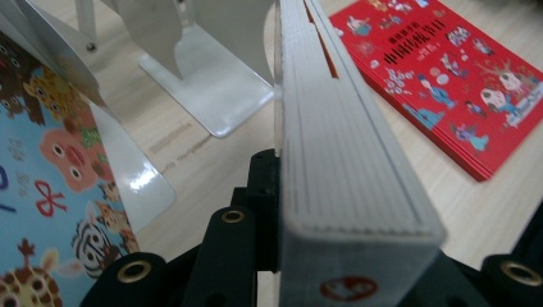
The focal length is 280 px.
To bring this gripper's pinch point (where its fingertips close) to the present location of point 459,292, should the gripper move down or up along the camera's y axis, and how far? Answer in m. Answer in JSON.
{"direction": "down", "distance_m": 0.018}

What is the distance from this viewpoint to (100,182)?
0.216 m

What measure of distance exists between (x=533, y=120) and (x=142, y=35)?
40.3 centimetres

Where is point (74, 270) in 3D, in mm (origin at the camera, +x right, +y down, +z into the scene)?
(-104, 62, 146)

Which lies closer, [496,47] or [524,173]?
[524,173]

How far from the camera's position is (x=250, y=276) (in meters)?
0.055

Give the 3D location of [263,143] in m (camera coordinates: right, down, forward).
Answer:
(-0.008, -0.010, 0.271)

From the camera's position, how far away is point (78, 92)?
25.8cm

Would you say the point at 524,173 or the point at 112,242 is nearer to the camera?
the point at 112,242

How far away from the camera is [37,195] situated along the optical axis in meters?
0.148

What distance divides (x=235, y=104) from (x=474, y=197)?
9.82 inches

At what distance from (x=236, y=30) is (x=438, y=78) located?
0.742ft

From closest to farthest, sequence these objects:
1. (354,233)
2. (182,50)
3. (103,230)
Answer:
(354,233)
(103,230)
(182,50)

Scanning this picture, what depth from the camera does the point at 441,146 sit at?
0.915 ft

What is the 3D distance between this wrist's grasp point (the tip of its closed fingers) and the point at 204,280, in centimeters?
6.6

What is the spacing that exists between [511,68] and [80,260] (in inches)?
17.72

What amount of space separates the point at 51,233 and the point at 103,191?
0.073 metres

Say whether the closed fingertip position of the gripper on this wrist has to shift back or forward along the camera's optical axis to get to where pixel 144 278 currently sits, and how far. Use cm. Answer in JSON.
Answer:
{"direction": "back", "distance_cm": 5.5}

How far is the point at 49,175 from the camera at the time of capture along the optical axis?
0.163 m

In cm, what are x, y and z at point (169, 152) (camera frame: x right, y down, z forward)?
(-9.5, -0.1, 25.9)

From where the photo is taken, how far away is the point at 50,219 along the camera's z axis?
14.8 centimetres

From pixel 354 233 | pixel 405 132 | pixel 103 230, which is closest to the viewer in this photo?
pixel 354 233

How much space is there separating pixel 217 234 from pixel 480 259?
0.882 ft

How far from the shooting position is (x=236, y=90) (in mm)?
292

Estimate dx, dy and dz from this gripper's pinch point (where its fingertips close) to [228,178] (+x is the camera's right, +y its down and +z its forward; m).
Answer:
(-0.049, 0.015, 0.140)

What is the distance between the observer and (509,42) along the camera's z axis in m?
0.354

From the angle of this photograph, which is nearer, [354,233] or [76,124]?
[354,233]
